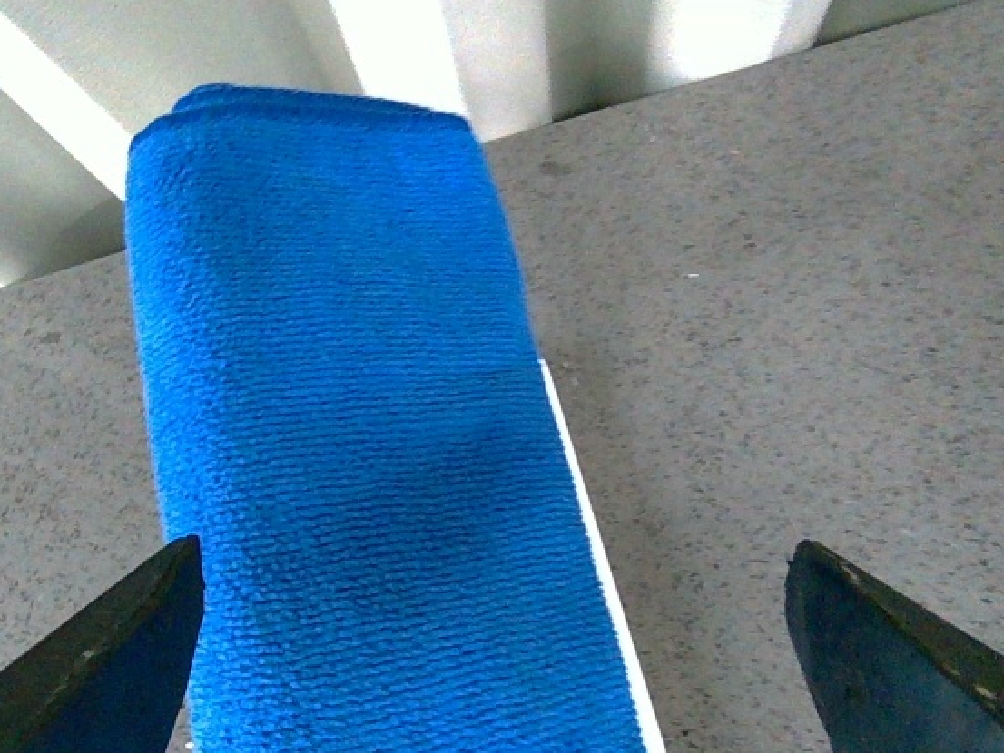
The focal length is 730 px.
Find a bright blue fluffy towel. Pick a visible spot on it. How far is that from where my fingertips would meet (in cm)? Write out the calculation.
Where the fingertips would meet: pixel (485, 568), depth ≈ 10.2 cm
Bright blue fluffy towel: pixel (351, 478), depth ≈ 15.9 cm
Ahead = object depth − fingertip depth = 15.9 − 10.2 = 5.7 cm
Right of the fingertips ≈ -2.4 cm
Down from the fingertips ≈ -0.8 cm
Total distance = √(ahead² + right² + down²) = √(5.7² + (-2.4)² + (-0.8)²) = 6.2 cm
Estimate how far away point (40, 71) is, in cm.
27.8
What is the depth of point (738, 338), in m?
0.313
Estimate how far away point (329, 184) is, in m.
0.186
